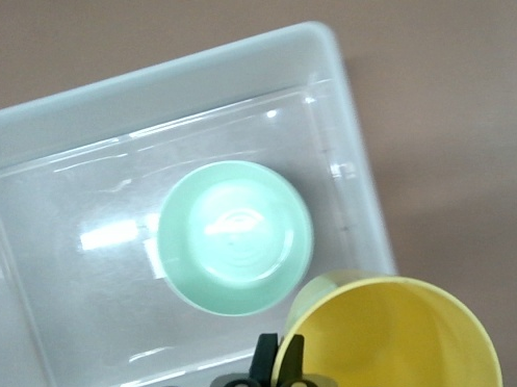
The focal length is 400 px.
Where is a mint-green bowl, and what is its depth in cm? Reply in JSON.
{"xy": [235, 229], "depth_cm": 35.3}
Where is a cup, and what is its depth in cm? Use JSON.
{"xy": [392, 335], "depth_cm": 20.7}
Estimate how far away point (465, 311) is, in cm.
14.7
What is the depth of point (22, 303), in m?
0.354
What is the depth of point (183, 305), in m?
0.358
